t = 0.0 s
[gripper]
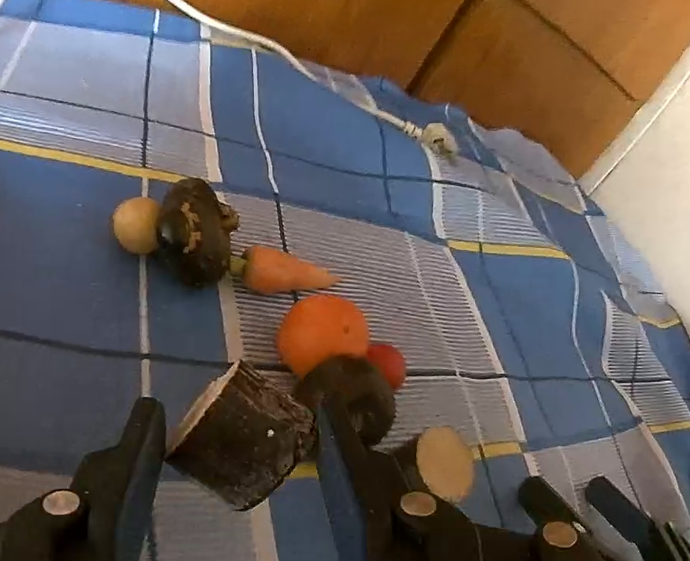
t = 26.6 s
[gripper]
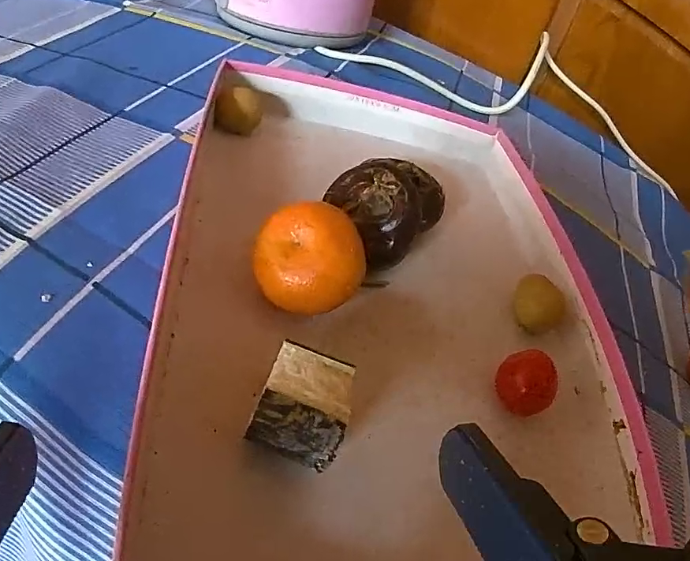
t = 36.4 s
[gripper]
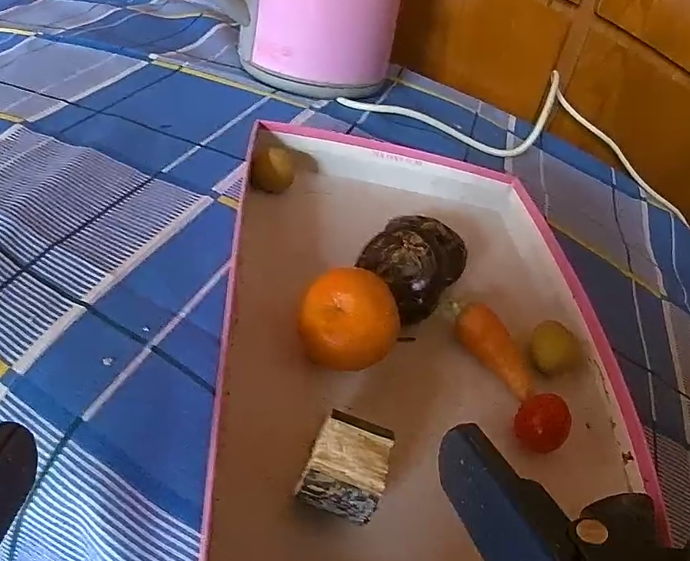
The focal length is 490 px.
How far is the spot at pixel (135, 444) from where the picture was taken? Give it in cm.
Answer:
About 15.4 cm from the camera.
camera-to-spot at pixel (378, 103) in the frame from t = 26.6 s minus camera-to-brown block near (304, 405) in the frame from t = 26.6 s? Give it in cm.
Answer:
Close to 16.2 cm.
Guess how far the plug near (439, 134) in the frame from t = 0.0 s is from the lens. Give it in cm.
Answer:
Its depth is about 41.4 cm.
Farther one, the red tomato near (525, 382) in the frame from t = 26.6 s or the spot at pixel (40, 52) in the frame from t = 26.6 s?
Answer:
It's the spot at pixel (40, 52) in the frame from t = 26.6 s.
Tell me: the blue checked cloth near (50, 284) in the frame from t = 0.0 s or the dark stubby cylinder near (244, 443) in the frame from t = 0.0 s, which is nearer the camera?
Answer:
The dark stubby cylinder, by the look of it.
